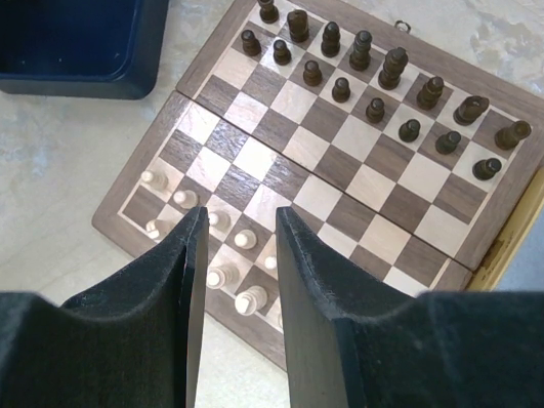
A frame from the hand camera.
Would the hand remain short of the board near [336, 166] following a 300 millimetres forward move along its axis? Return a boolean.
False
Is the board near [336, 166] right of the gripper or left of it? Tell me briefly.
From what I can see, right.
